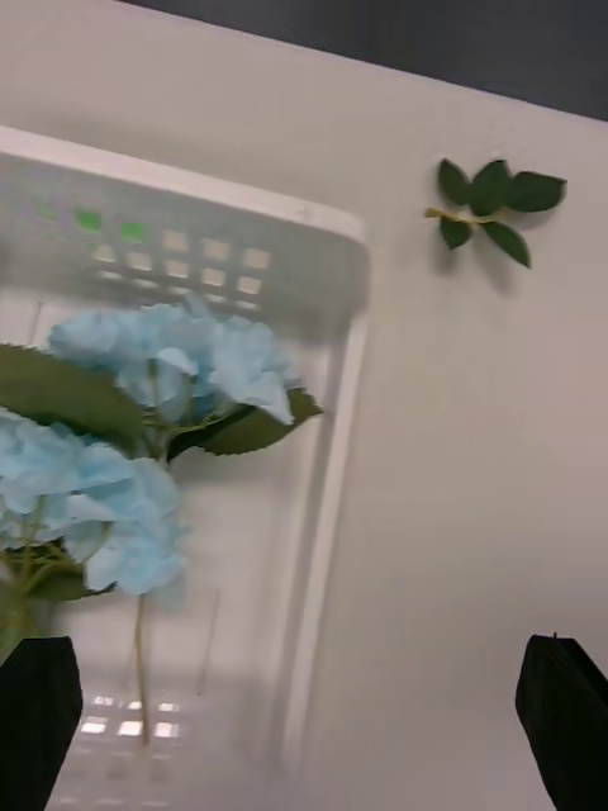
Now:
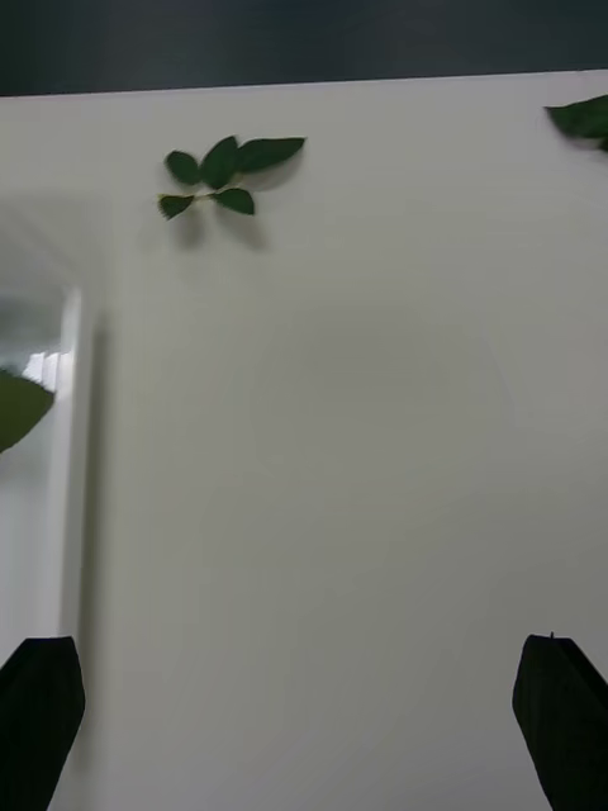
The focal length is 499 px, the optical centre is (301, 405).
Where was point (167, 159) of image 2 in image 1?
[437, 167]
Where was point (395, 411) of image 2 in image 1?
[595, 479]
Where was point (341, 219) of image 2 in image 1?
[583, 278]
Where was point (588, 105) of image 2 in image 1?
out of view
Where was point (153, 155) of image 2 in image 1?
[422, 156]
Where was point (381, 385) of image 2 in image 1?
[588, 453]
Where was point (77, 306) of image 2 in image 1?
[367, 326]
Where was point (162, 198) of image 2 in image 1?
[433, 213]
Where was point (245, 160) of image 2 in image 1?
[514, 194]
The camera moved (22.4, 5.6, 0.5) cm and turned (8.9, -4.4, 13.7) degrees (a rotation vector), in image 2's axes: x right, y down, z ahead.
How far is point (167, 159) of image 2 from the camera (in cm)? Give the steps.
Same point in image 1: (437, 167)
Lens distortion: small
Without the rotation = (437, 167) rotated by (-8.9, 4.4, -13.7) degrees = (419, 224)
Parallax in x = 419 - 167 = 252 px
Pixels from centre = 419 - 301 = 118 px
Depth = (focal length * move right - pixels from centre * move ahead) / parallax = (499 * 22.4 - 118 * 0.5) / 252 = (11177.6 - 59) / 252 = 11118.6 / 252 = 44.1 cm
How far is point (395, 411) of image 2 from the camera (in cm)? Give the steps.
Same point in image 1: (595, 479)
Lens distortion: small
Without the rotation = (595, 479) rotated by (-8.9, 4.4, -13.7) degrees = (677, 482)
Parallax in x = 677 - 395 = 282 px
Pixels from centre = 677 - 301 = 376 px
Depth = (focal length * move right - pixels from centre * move ahead) / parallax = (499 * 22.4 - 376 * 0.5) / 282 = (11177.6 - 188) / 282 = 10989.6 / 282 = 39.0 cm
